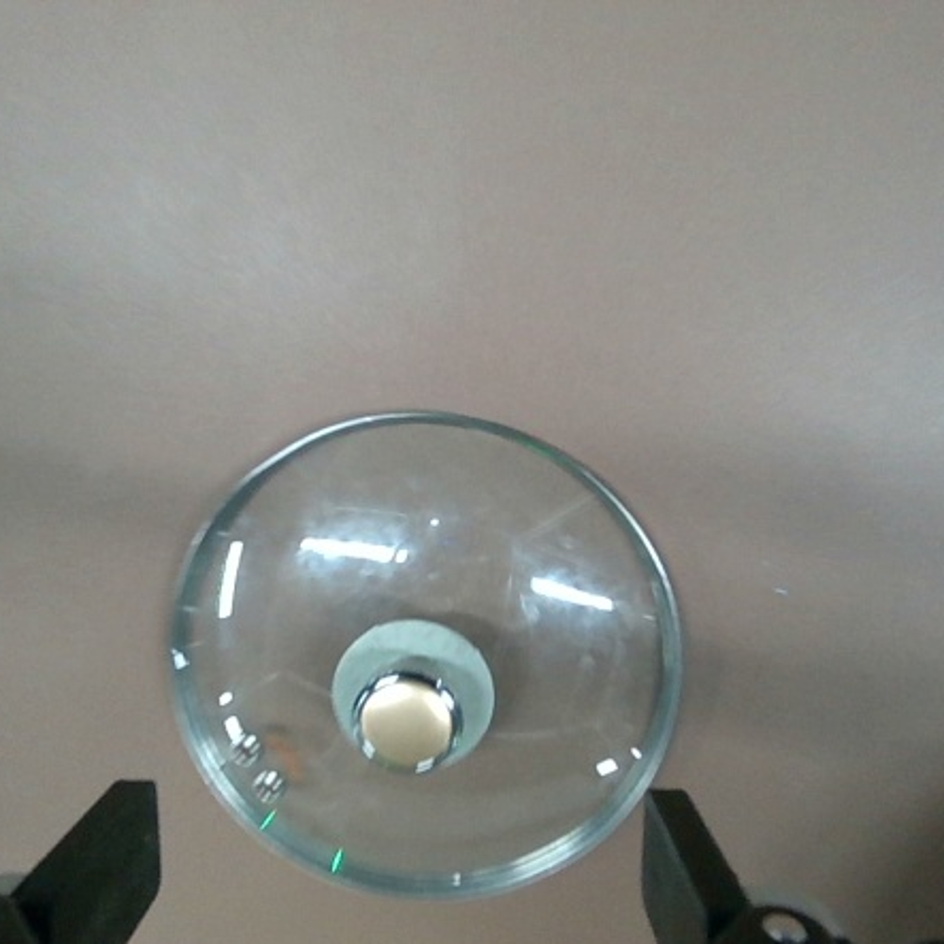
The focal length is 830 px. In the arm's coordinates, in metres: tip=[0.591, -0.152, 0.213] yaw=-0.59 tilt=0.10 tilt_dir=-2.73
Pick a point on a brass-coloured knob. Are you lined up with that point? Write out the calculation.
Brass-coloured knob: at (414, 719)
Where the gripper would land: (457, 573)
Offset right in the image ≈ -0.016 m
Offset up in the image ≈ -0.048 m
Image right, in the arm's axes = (cos(yaw), sin(yaw)) = (cos(-0.59), sin(-0.59)) = (0.831, -0.556)
Image up, in the arm's axes = (-sin(yaw), cos(yaw)) = (0.556, 0.831)
Move = offset right * image right + offset up * image up = -0.016 * (0.831, -0.556) + (-0.048) * (0.556, 0.831) = (-0.040, -0.031) m
Target = tip + move = (0.591, -0.152) + (-0.040, -0.031) = (0.551, -0.183) m
Distance to move = sqrt((-0.040)^2 + (-0.031)^2) = 0.051 m
Lined up (within 0.02 m)? 0.051 >= 0.02, so no
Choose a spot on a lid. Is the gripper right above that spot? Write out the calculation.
Lid: at (427, 640)
Where the gripper would land: (457, 573)
Offset right in the image ≈ -0.011 m
Offset up in the image ≈ -0.021 m
Image right, in the arm's axes = (cos(yaw), sin(yaw)) = (cos(-0.59), sin(-0.59)) = (0.831, -0.556)
Image up, in the arm's axes = (-sin(yaw), cos(yaw)) = (0.556, 0.831)
Move = offset right * image right + offset up * image up = -0.011 * (0.831, -0.556) + (-0.021) * (0.556, 0.831) = (-0.021, -0.011) m
Target = tip + move = (0.591, -0.152) + (-0.021, -0.011) = (0.570, -0.163) m
Distance to move = sqrt((-0.021)^2 + (-0.011)^2) = 0.024 m
Lined up (within 0.02 m)? 0.024 >= 0.02, so no
